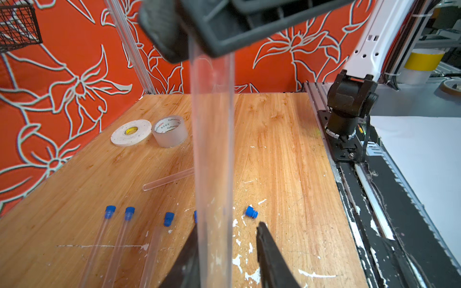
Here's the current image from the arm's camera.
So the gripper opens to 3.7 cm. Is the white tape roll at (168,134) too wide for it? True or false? true
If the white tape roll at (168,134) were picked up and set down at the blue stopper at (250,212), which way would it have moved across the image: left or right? right
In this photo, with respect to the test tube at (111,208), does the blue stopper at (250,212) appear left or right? right
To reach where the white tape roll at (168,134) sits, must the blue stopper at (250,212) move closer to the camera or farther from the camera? farther
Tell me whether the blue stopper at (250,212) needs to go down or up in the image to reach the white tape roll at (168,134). up
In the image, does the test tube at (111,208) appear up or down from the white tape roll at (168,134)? down
